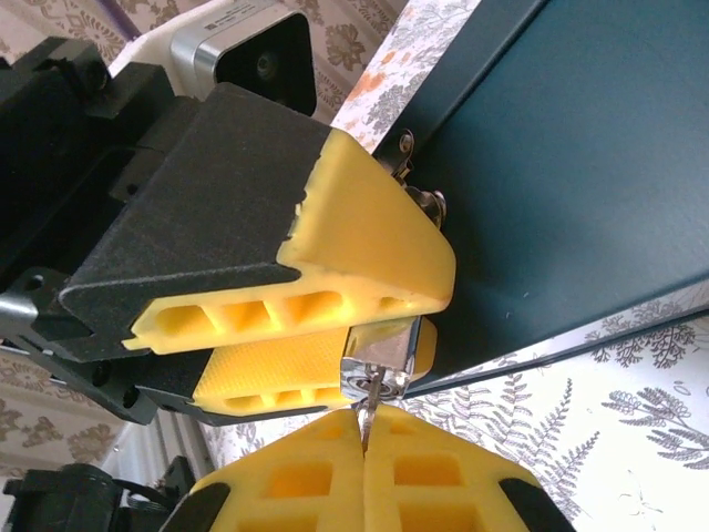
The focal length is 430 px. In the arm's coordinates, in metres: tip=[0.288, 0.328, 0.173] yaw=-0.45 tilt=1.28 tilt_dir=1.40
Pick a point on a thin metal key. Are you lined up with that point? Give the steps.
Thin metal key: at (368, 412)
Going straight down, the gripper lands at: (624, 530)
Offset right in the picture ≈ 0.006 m (measured in the arm's xy plane; from this camera angle, the point appears left of the landing spot)
Offset up in the picture ≈ 0.002 m
Picture right, in the arm's axes = (cos(yaw), sin(yaw)) = (cos(-0.45), sin(-0.45)) = (0.900, -0.435)
Picture up, in the arm's axes = (-sin(yaw), cos(yaw)) = (0.435, 0.900)
Move = offset right · picture right + offset up · picture up = 0.006 · (0.900, -0.435) + 0.002 · (0.435, 0.900) = (0.006, -0.001) m
New position = tip + move = (0.288, 0.328) + (0.006, -0.001) = (0.294, 0.327) m
Length of the move = √(0.006² + (-0.001)²) = 0.006 m
Lined up (within 0.02 m)? 0.006 < 0.02, so yes
